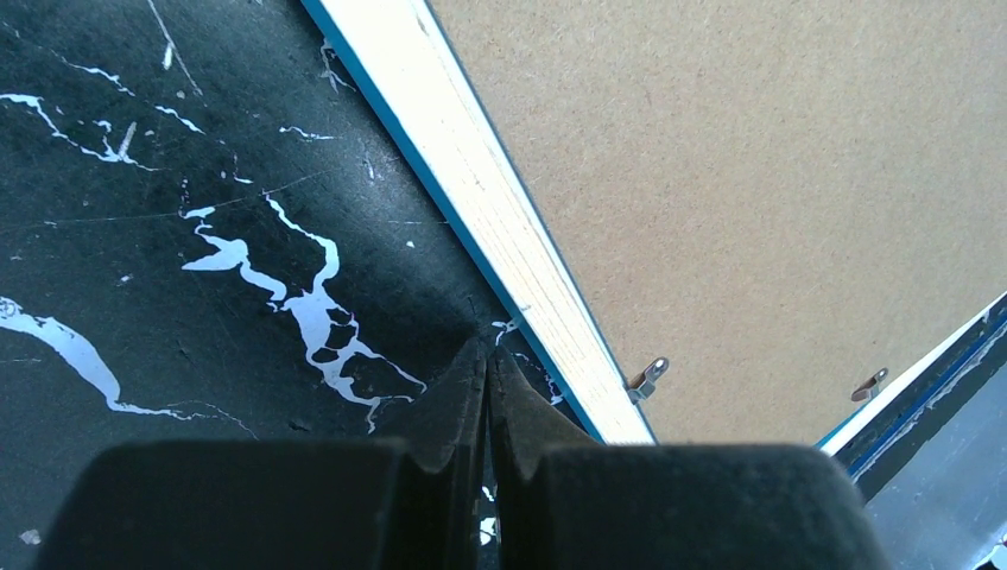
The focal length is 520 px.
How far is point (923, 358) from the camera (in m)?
0.25
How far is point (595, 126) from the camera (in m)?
0.13
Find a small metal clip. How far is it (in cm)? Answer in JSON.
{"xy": [641, 386], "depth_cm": 17.8}
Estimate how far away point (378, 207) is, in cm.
12.5
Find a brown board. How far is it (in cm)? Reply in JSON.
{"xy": [757, 143], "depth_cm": 15.5}
